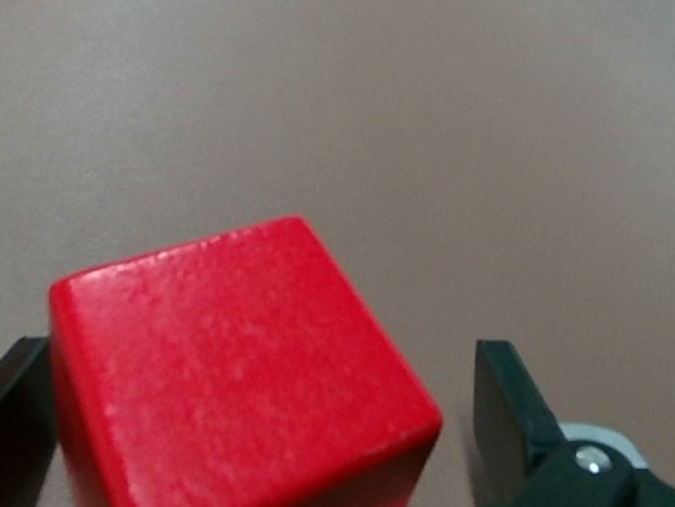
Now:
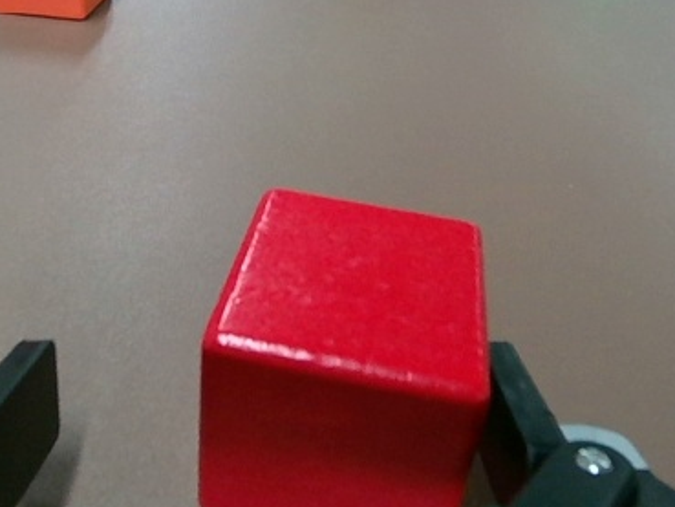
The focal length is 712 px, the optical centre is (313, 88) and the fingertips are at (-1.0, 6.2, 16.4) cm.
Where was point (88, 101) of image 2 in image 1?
out of view
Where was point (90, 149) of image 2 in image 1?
[48, 34]
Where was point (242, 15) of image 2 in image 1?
out of view
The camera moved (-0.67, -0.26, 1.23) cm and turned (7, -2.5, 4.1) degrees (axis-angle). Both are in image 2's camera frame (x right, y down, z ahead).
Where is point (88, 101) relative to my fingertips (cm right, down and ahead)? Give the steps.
Match in image 1: out of view, so can't triangulate
Depth by eye: about 28.9 cm
Right of the camera = (x - centre x) * depth / focal length = (88 - 313) * 28.9 / 712 = -9.1 cm
Down from the camera = (y - centre y) * depth / focal length = (101 - 88) * 28.9 / 712 = 0.5 cm
From the fingertips = (right, down, depth) - fingertips = (-9.1, 0.5, 28.9) - (-1.0, 6.2, 16.4) = (-8.1, -5.7, 12.5) cm
Between the fingers? no
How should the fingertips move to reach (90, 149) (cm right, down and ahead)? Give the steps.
Match in image 1: (48, 34)
Lens distortion: small
With the camera's turn undone = (48, 34) rotated by (-7, 2.5, -4.1) degrees = (83, 139)
Disparity in y = 139 - 149 = -10 px
Pixels from centre = 139 - 88 = 51 px
Depth = (focal length * move down - pixels from centre * move ahead) / disparity = (712 * (-0.26) - 51 * 1.23) / (-10) = (-185.12 - 62.73) / (-10) = -247.85 / (-10) = 24.8 cm
Right of the camera = (x - centre x) * depth / focal length = (90 - 313) * 24.8 / 712 = -7.8 cm
Down from the camera = (y - centre y) * depth / focal length = (149 - 88) * 24.8 / 712 = 2.1 cm
From the fingertips = (right, down, depth) - fingertips = (-7.8, 2.1, 24.8) - (-1.0, 6.2, 16.4) = (-6.8, -4.1, 8.4) cm
Between the fingers? no
